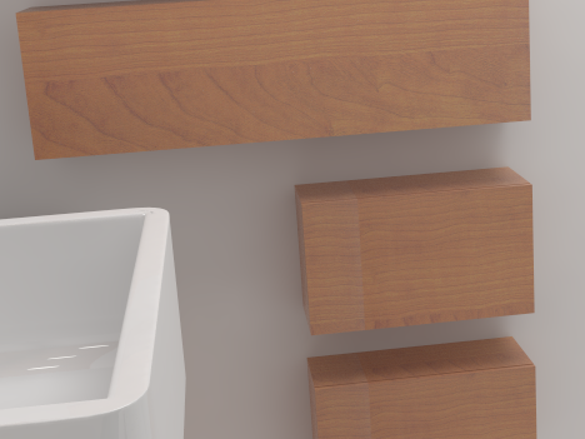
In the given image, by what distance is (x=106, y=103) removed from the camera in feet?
6.17

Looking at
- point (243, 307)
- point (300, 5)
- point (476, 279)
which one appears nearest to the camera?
point (300, 5)

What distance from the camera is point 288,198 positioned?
6.93 ft

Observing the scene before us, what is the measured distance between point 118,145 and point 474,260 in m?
0.66

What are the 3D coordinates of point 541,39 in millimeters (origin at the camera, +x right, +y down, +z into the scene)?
(473, -341, 2076)

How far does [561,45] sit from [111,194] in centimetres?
89

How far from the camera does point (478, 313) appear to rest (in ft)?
6.64

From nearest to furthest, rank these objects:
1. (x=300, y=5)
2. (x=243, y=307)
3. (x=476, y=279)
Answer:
(x=300, y=5) → (x=476, y=279) → (x=243, y=307)

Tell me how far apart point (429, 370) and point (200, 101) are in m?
0.66

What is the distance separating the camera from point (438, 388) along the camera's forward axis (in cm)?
205

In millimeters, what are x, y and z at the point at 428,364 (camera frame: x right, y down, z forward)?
(260, 277, 2109)

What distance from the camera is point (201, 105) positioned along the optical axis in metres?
1.89

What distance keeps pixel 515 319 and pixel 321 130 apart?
0.61m

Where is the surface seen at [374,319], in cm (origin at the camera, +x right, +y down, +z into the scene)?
(15, 18, 201)

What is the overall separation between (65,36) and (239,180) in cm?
43

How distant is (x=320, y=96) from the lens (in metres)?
1.90

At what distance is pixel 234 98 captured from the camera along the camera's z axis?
1.89 metres

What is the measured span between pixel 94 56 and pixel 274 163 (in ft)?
1.34

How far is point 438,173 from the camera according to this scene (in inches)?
83.4

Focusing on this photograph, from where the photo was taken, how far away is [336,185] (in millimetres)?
2075

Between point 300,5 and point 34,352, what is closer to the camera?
point 34,352

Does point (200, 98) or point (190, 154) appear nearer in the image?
point (200, 98)

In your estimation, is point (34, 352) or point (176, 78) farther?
point (176, 78)
